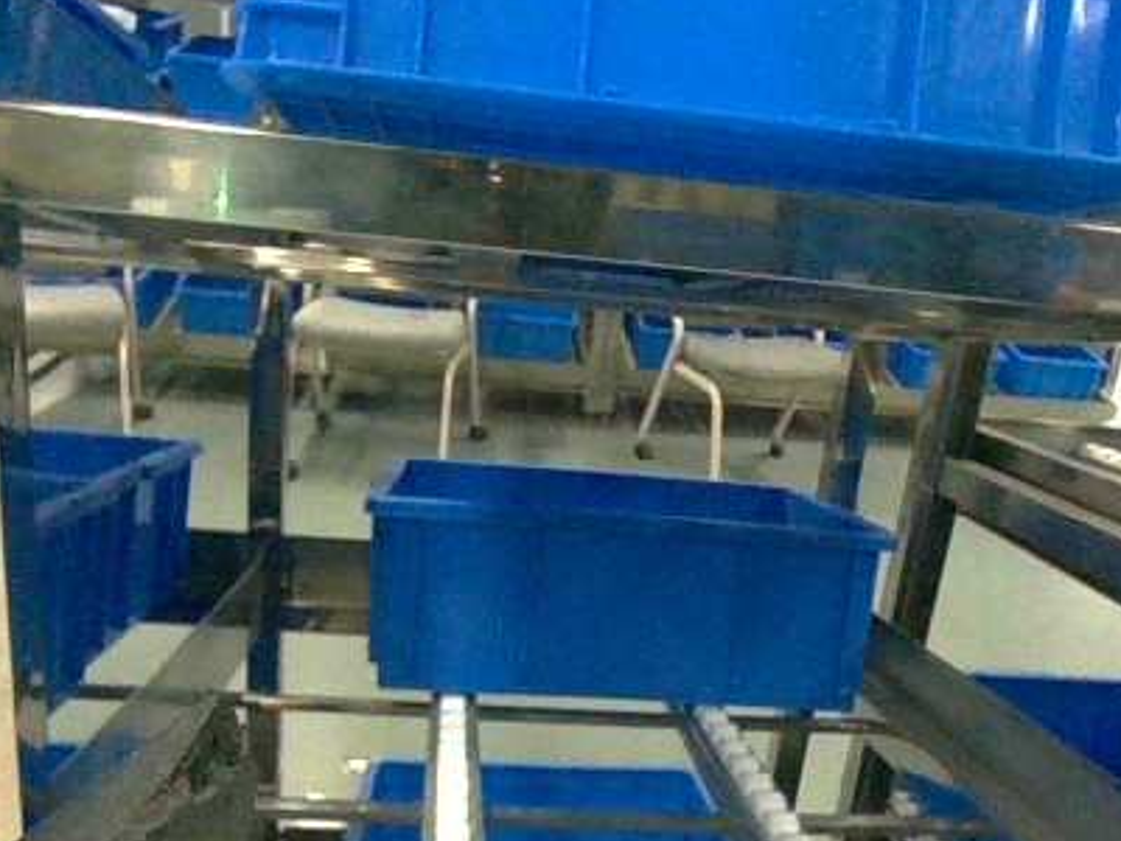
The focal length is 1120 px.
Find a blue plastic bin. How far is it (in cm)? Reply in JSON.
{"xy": [522, 578], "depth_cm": 98.8}
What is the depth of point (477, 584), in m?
0.98
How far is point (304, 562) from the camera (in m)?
1.30
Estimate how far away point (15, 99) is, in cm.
43.0
